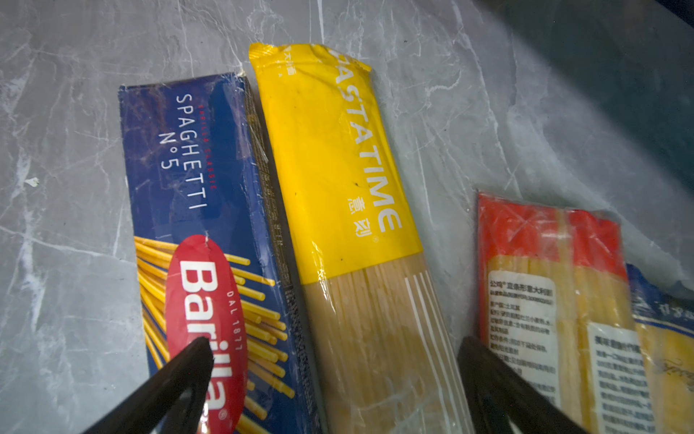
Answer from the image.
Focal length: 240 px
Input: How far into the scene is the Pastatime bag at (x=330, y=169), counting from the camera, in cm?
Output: 14.6 centimeters, roughly.
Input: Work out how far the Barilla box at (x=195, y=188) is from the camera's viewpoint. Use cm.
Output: Around 12.8 centimeters.
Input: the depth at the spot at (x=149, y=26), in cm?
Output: Roughly 18.9 centimeters from the viewpoint.
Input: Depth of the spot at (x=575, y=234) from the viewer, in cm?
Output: Estimated at 15.1 centimeters.
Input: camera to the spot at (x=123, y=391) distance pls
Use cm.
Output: Depth: 13.7 centimeters.
